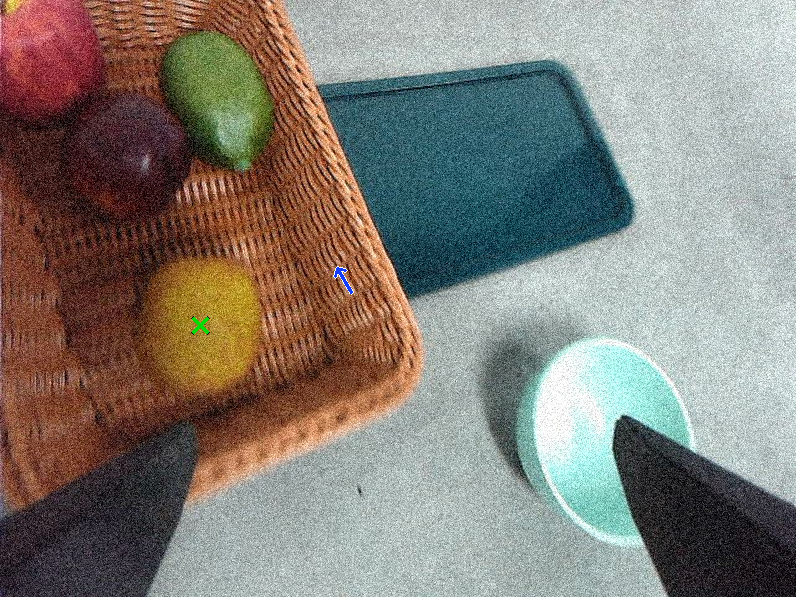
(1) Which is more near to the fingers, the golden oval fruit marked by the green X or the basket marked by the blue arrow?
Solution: the golden oval fruit
